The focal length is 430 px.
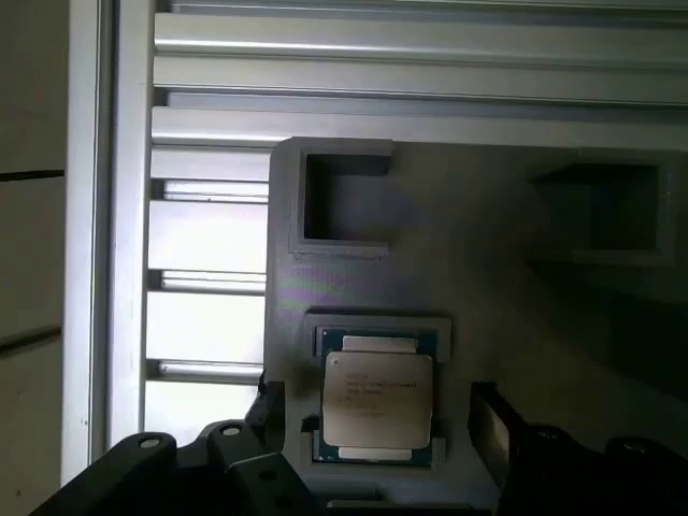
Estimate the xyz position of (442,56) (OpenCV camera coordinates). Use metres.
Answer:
(0.042, -0.089, 0.181)

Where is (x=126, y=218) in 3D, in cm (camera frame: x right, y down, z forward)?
(-9.5, -1.9, 18.4)

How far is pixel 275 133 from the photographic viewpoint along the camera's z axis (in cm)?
18.2

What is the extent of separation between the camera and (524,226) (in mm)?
176

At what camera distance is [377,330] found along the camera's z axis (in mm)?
166

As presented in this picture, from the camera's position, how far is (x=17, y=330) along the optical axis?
40.15 inches

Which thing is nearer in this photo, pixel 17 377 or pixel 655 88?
pixel 655 88

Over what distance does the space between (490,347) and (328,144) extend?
0.107m

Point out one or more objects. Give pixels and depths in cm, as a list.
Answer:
- cpu (380, 398): 16.4 cm

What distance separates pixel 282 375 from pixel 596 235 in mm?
142

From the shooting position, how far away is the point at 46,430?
1.034m

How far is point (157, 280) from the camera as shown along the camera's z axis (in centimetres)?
18.7

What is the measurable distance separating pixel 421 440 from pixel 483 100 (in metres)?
0.143

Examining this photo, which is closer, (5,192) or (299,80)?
(299,80)

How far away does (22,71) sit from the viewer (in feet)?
3.264

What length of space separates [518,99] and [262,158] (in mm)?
112

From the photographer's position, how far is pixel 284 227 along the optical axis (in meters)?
0.176

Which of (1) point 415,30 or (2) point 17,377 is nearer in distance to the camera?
(1) point 415,30
